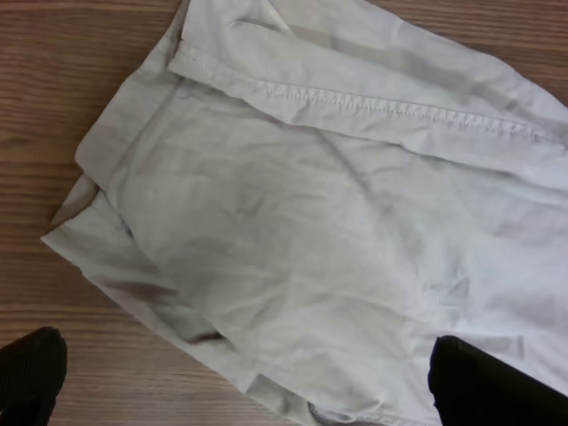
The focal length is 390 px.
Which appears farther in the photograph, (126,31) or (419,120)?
(419,120)

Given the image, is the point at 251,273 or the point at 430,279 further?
the point at 430,279

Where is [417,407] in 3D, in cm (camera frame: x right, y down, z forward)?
(10.8, 16.0, 32.3)

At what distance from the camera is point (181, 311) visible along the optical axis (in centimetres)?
29.0

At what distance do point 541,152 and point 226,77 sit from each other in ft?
0.81

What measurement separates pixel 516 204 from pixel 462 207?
0.153ft

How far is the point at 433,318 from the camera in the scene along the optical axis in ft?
1.05

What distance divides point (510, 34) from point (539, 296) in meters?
0.21

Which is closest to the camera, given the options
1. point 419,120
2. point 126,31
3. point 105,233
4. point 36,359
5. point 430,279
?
point 36,359

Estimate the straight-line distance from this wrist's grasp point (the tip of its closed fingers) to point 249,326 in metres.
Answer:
0.20

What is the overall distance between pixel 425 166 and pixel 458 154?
26 mm

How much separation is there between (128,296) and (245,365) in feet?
0.34

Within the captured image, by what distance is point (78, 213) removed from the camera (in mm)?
264

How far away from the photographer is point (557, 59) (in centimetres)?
31.0

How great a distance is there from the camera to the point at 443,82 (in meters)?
0.30

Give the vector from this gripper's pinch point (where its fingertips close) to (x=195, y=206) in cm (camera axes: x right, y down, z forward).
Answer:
(-5.6, -3.9, 18.4)

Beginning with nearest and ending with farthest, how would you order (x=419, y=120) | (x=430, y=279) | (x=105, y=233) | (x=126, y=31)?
(x=126, y=31) → (x=105, y=233) → (x=419, y=120) → (x=430, y=279)

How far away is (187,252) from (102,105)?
12.0cm

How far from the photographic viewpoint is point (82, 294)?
0.901ft

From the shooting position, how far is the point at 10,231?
0.844 feet

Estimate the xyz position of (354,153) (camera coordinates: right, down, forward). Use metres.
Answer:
(0.052, -0.045, 0.294)

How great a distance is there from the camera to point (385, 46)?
28.4cm

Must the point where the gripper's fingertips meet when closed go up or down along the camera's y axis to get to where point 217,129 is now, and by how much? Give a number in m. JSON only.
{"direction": "up", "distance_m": 0.094}

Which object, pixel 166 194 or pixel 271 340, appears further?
pixel 271 340

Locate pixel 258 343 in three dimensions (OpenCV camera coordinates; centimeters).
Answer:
(-2.0, 10.0, 29.4)

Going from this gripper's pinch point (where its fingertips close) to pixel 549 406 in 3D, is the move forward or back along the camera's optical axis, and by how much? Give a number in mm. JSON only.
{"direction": "back", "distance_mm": 30}

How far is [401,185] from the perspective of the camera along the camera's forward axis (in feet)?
1.00
